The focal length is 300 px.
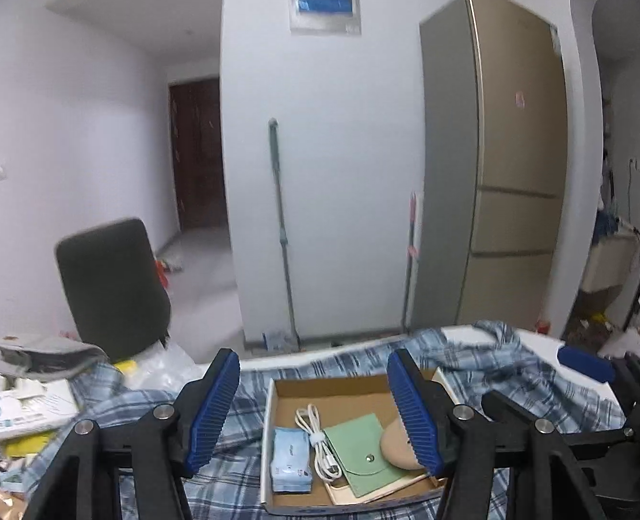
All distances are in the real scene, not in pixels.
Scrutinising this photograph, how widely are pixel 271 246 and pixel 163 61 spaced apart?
3424 millimetres

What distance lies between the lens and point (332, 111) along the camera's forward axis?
1212 mm

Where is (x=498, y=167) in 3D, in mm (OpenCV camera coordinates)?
(633, -337, 875)

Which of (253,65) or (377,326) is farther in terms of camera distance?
(377,326)

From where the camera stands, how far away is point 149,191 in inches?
113.83

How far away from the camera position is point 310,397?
1.250ft

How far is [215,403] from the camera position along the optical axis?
88 millimetres

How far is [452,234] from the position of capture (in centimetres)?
114.3

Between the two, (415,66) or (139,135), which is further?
(139,135)

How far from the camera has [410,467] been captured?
24.3cm

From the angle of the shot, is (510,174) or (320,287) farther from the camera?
(320,287)

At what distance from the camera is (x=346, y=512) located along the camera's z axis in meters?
0.216

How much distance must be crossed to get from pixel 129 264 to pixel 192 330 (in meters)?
1.104

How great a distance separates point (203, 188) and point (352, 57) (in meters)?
3.106

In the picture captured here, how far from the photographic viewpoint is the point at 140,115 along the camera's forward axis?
2.508 meters

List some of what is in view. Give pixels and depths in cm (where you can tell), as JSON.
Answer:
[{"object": "mop", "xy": [283, 241], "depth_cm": 136.0}, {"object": "blue plaid shirt", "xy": [237, 518], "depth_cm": 20.9}, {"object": "blue tissue pack", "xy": [290, 458], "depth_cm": 26.0}, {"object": "coiled white cable", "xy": [319, 442]}, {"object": "gold fridge", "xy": [505, 193], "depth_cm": 91.1}, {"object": "black chair", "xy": [115, 284], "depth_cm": 81.3}]

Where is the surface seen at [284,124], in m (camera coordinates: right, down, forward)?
(-0.157, -0.607, 1.210)

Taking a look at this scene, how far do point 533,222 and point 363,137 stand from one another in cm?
84.0
